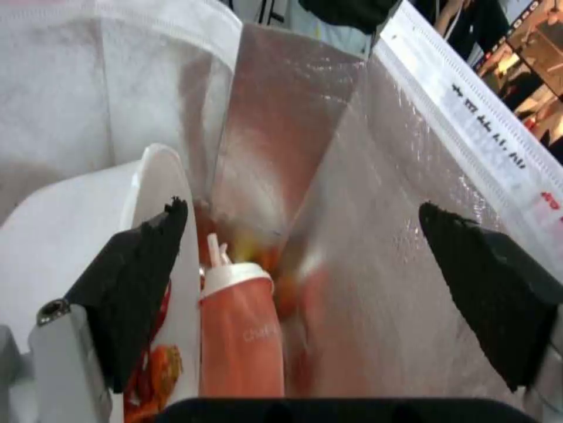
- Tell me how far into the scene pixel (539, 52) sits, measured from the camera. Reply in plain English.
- 42.2 in or so.
